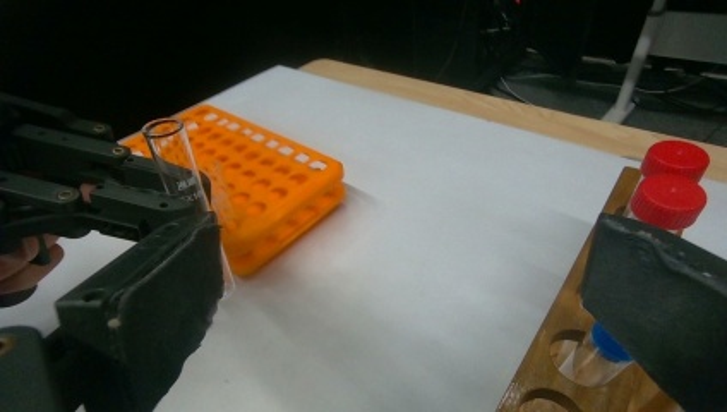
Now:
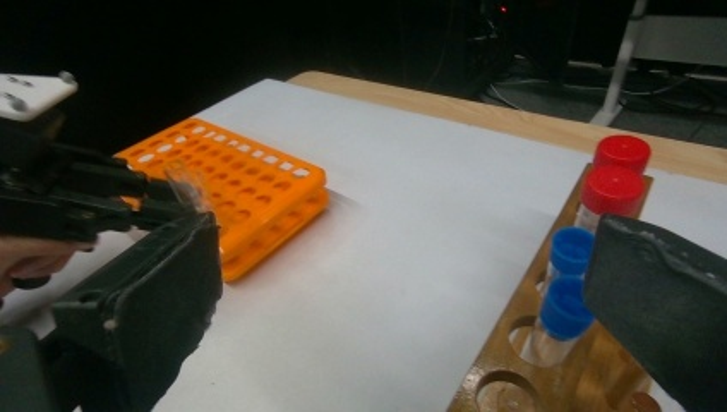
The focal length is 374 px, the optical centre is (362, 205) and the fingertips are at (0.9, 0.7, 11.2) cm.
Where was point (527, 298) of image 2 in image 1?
[566, 311]
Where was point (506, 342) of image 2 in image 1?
[547, 357]
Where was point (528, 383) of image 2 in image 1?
[573, 403]
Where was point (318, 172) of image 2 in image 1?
[335, 165]
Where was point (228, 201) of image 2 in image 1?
[243, 193]
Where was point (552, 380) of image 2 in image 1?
[598, 400]
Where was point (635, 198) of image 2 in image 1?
[695, 210]
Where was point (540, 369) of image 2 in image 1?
[585, 389]
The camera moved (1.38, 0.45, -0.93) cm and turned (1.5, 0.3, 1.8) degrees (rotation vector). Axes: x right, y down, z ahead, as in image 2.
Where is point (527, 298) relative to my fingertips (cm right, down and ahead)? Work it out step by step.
In image 1: (566, 311)
Lens distortion: small
Corrected for the turn = (566, 311) rotated by (-1.5, -0.3, -1.8) degrees = (568, 315)
Parallax in x = 568 - 527 = 41 px
Pixels from centre = 568 - 362 = 206 px
Depth = (focal length × move right - pixels from centre × move ahead) / parallax = (374 × 1.38 - 206 × (-0.93)) / 41 = (516.12 - (-191.58)) / 41 = 707.7 / 41 = 17.3 cm
Right of the camera = (x - centre x) × depth / focal length = (527 - 362) × 17.3 / 374 = 7.6 cm
Down from the camera = (y - centre y) × depth / focal length = (298 - 205) × 17.3 / 374 = 4.3 cm
From the fingertips = (right, down, depth) - fingertips = (7.6, 4.3, 17.3) - (0.9, 0.7, 11.2) = (6.7, 3.6, 6.1) cm
Would closing now pinch that exact spot? no
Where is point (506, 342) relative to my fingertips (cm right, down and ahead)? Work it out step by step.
In image 1: (547, 357)
Lens distortion: small
Corrected for the turn = (547, 357) rotated by (-1.5, -0.3, -1.8) degrees = (551, 362)
Parallax in x = 551 - 506 = 45 px
Pixels from centre = 551 - 362 = 189 px
Depth = (focal length × move right - pixels from centre × move ahead) / parallax = (374 × 1.38 - 189 × (-0.93)) / 45 = (516.12 - (-175.77)) / 45 = 691.89 / 45 = 15.4 cm
Right of the camera = (x - centre x) × depth / focal length = (506 - 362) × 15.4 / 374 = 5.9 cm
Down from the camera = (y - centre y) × depth / focal length = (342 - 205) × 15.4 / 374 = 5.6 cm
From the fingertips = (right, down, depth) - fingertips = (5.9, 5.6, 15.4) - (0.9, 0.7, 11.2) = (5.0, 4.9, 4.2) cm
Would closing now pinch that exact spot? no
